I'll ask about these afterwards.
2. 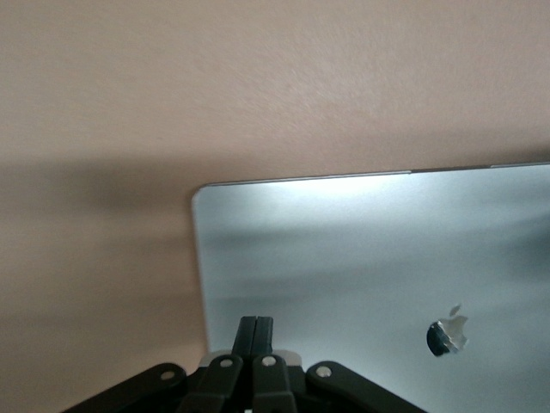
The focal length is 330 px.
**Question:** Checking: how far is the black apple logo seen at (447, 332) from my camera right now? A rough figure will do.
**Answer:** Looks like 0.23 meters.

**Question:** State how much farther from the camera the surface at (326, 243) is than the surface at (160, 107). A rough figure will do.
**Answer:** The gap is 0.03 meters.

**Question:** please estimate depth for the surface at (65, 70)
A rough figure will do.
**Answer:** It's about 0.16 meters away.

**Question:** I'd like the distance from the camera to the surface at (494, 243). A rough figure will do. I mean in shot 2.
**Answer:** The depth is 0.22 meters.

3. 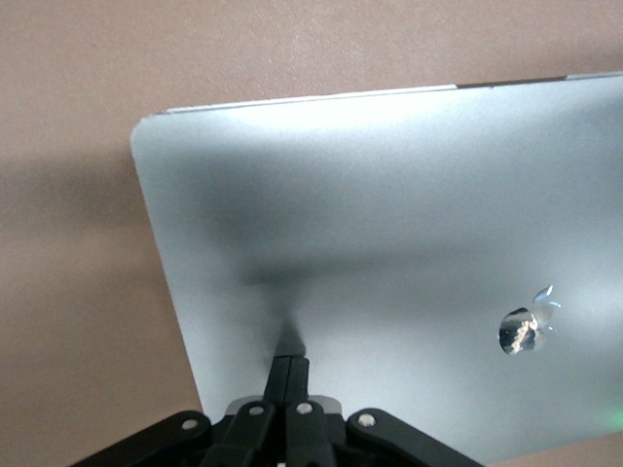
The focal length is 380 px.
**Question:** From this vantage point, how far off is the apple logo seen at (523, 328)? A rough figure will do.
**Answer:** 0.20 meters from the camera.

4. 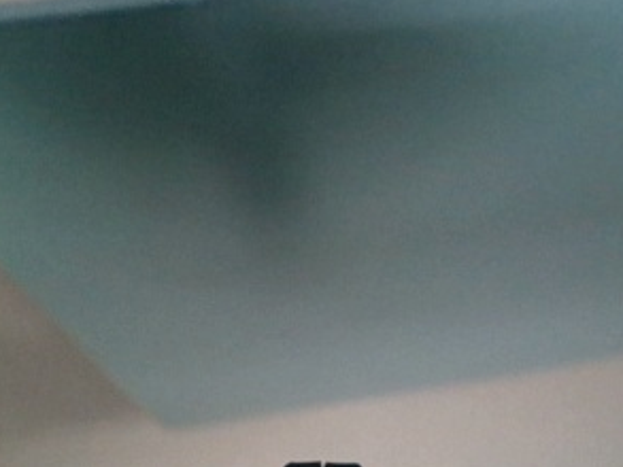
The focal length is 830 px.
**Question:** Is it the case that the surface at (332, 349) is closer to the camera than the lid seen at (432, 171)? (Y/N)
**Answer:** N.

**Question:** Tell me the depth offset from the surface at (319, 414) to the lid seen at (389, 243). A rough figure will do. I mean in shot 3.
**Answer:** by 0.06 meters

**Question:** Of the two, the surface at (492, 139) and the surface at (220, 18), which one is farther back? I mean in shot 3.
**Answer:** The surface at (492, 139) is deeper.

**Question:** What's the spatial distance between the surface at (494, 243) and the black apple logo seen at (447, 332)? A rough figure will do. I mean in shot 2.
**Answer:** Close to 0.07 meters.

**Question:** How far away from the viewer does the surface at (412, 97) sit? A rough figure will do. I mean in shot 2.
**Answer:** Roughly 0.19 meters.

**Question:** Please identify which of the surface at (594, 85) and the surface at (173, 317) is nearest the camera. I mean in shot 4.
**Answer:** It's the surface at (594, 85).

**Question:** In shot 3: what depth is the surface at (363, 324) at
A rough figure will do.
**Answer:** Estimated at 0.18 meters.

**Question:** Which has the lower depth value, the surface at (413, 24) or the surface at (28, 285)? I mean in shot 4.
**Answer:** Closer: the surface at (413, 24)

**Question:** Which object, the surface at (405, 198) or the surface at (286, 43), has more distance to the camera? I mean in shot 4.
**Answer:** The surface at (405, 198) is farther.

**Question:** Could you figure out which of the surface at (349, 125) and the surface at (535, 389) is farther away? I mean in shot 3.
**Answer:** Looks like the surface at (535, 389).

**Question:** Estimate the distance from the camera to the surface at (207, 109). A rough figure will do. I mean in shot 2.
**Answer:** The surface at (207, 109) sits about 0.17 meters away.

